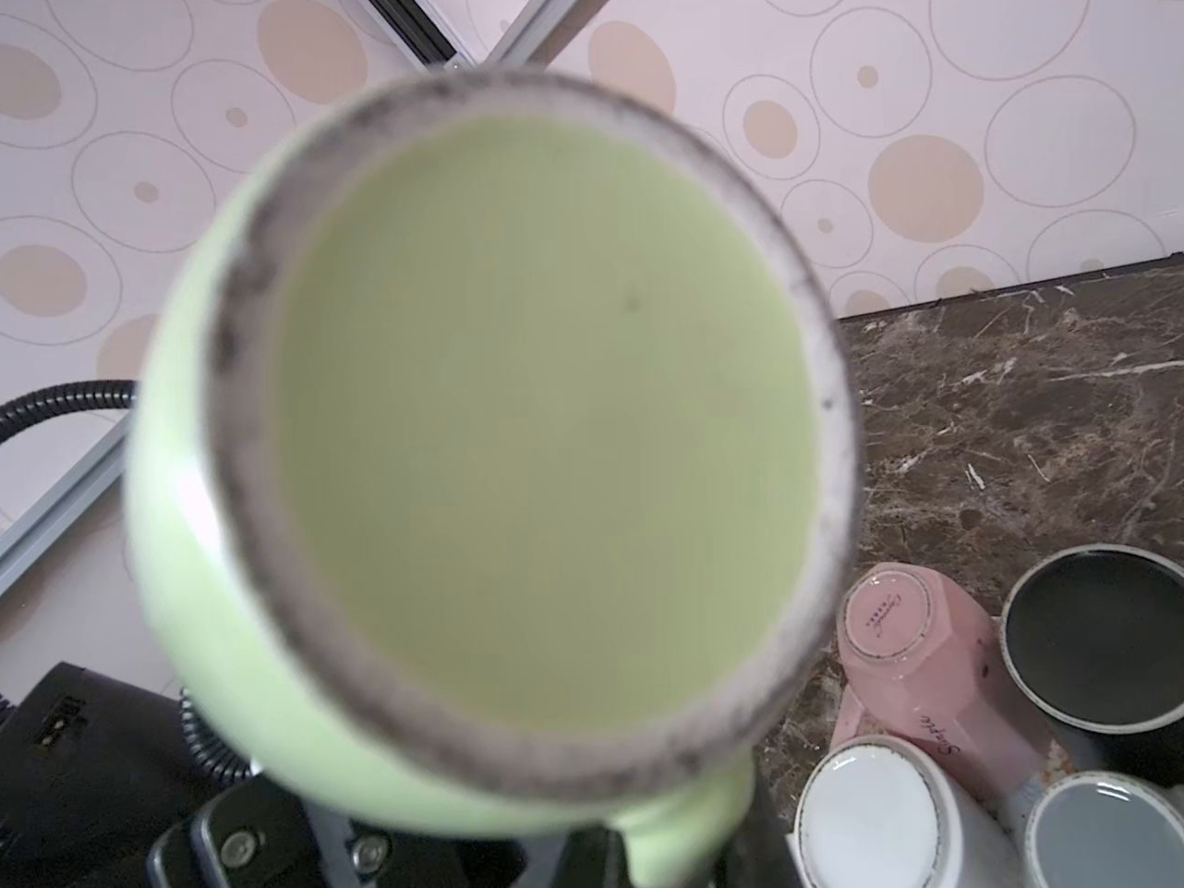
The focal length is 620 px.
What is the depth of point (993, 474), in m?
0.45
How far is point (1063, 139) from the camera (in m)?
0.48
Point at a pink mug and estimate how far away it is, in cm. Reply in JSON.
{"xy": [930, 653], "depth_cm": 28.5}
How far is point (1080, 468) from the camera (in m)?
0.41
